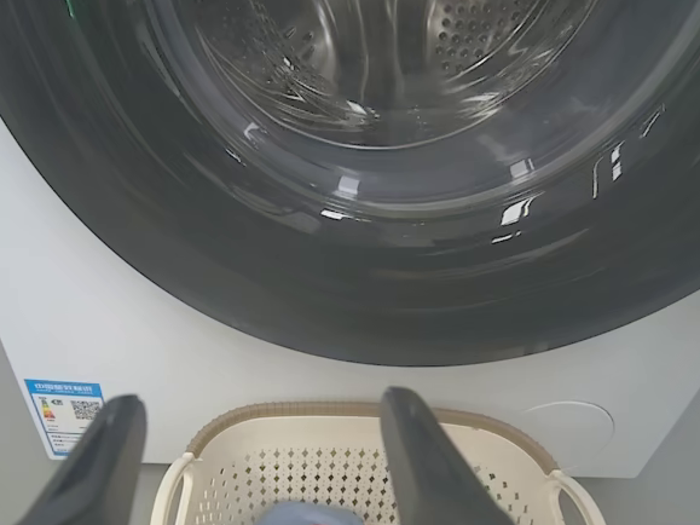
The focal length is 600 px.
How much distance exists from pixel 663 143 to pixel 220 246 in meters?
0.262

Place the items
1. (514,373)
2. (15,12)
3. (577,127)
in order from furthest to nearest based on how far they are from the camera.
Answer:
1. (514,373)
2. (577,127)
3. (15,12)

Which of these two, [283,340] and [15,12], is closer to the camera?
[15,12]

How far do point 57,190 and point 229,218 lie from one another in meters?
0.104

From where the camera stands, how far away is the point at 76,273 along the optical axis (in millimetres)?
420

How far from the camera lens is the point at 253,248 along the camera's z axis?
0.382 m

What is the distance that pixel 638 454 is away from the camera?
0.576 metres

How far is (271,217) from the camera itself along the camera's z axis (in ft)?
1.243

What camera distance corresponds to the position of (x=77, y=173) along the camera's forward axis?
1.112ft

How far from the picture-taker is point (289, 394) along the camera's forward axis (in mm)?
506

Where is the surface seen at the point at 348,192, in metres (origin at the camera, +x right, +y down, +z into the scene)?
(-0.002, -0.045, 0.403)

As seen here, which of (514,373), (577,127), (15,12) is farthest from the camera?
(514,373)

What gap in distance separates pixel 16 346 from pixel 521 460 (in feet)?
1.359

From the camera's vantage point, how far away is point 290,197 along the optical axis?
0.387 meters

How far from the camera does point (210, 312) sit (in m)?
0.407

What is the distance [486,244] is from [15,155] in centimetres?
30.3

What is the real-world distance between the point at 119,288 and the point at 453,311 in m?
0.240

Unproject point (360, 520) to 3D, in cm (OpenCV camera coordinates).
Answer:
(0.9, 22.9, 52.4)

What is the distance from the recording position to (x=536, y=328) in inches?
16.34

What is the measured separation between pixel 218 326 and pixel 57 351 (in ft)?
0.456

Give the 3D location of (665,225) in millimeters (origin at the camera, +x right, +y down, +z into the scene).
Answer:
(181, -20, 374)

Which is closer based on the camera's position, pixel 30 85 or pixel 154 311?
pixel 30 85

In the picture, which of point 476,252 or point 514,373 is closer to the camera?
point 476,252
